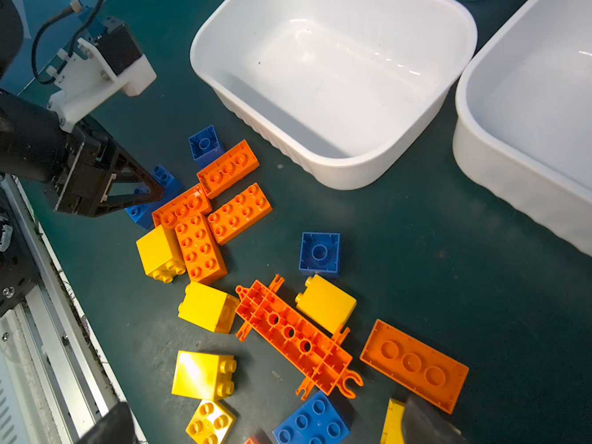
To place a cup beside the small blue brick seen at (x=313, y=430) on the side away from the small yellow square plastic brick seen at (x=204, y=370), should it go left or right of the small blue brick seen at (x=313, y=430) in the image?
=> right
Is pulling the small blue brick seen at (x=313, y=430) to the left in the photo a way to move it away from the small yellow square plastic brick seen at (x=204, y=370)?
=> no
